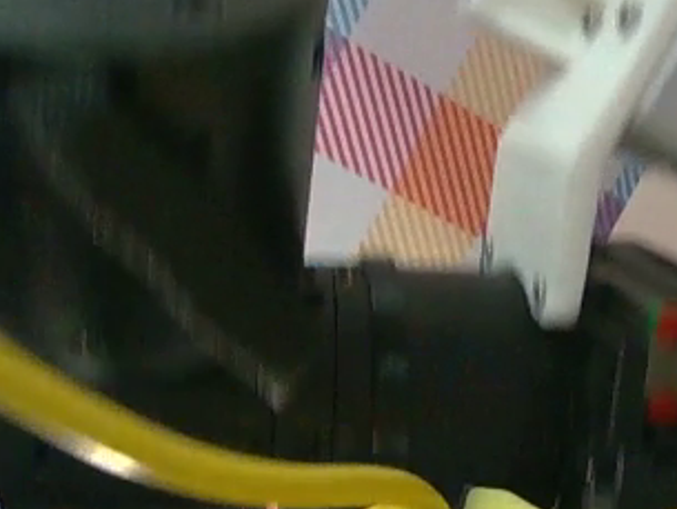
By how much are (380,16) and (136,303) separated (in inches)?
22.48

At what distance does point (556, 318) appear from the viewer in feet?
0.545

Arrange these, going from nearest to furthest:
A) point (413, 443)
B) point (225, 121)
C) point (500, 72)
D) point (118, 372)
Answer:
point (225, 121), point (118, 372), point (413, 443), point (500, 72)

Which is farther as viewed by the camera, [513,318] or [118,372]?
[513,318]

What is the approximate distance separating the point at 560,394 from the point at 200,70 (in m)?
0.099

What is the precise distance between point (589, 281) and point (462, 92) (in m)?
0.536

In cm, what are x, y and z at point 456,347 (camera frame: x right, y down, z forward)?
(2.3, 1.8, 16.6)

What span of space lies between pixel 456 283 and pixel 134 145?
0.090m

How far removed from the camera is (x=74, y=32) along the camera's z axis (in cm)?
10.1

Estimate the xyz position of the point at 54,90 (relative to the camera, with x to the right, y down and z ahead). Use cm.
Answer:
(-3.1, -1.8, 10.0)

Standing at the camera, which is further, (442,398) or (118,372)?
(442,398)

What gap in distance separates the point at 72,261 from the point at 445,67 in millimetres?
593

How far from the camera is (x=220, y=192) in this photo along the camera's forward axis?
11.2cm

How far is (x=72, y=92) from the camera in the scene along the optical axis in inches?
3.93

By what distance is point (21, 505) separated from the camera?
16.0cm

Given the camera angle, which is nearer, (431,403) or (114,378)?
(114,378)

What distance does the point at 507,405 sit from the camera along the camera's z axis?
16.5 centimetres

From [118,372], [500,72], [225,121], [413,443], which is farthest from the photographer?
[500,72]

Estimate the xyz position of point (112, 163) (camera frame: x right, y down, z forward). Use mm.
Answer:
(-26, -11, 104)

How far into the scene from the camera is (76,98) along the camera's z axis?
0.328 feet

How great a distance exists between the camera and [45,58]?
10.0cm

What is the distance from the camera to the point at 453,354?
16.6 centimetres

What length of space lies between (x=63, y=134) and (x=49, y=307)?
33mm
